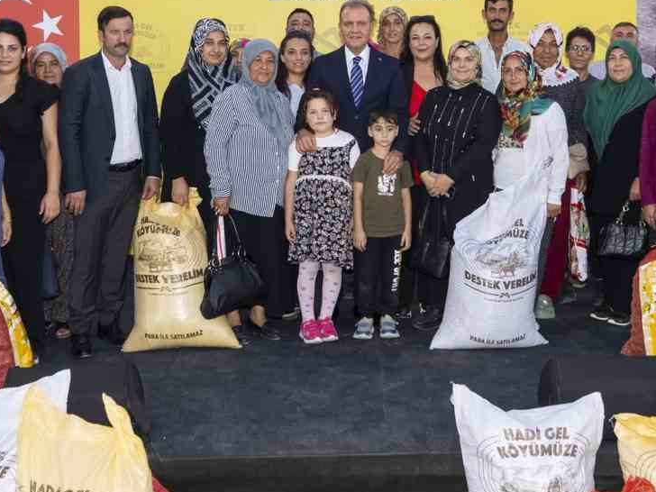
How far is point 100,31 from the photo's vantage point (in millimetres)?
3938

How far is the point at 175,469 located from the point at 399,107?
6.29ft

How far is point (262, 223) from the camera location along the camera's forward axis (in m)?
4.18

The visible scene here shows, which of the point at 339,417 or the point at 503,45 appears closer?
the point at 339,417

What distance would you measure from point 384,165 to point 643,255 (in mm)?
1202

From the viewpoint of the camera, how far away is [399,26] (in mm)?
4919

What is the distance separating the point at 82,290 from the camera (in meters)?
4.06

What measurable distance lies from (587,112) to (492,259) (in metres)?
1.12

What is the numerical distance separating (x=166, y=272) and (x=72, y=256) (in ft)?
1.76

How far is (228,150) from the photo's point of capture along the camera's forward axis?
13.4 feet

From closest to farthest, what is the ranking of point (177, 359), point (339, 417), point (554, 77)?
point (339, 417), point (177, 359), point (554, 77)

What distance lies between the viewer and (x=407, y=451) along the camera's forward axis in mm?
2986

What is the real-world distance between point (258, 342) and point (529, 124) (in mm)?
1433

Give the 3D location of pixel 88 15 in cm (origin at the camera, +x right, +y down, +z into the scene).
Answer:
(-139, -134, 578)

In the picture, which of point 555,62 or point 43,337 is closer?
point 43,337

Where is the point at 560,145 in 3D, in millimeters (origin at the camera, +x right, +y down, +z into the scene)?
(965, -418, 4103)

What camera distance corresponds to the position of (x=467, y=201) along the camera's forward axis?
4.14 metres

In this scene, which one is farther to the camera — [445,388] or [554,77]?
[554,77]

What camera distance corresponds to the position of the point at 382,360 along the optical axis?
3861 millimetres

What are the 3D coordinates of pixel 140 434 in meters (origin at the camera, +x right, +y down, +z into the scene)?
(-0.55, 0.55, 3.03)

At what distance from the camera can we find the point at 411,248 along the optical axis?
4308 mm

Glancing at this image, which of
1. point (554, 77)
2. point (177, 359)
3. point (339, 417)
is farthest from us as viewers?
point (554, 77)

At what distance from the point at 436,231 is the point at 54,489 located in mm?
2064
